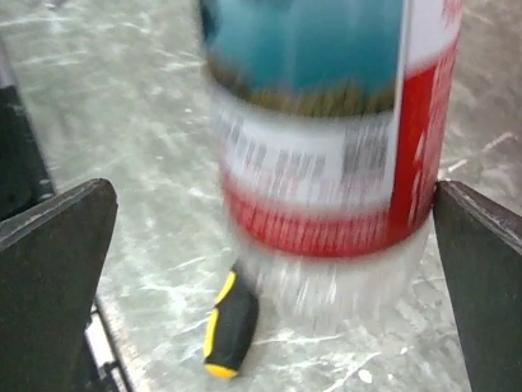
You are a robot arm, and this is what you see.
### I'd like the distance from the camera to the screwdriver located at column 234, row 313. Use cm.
34.1 cm

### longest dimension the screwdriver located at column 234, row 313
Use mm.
58 mm

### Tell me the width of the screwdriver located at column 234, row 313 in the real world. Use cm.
2.8 cm

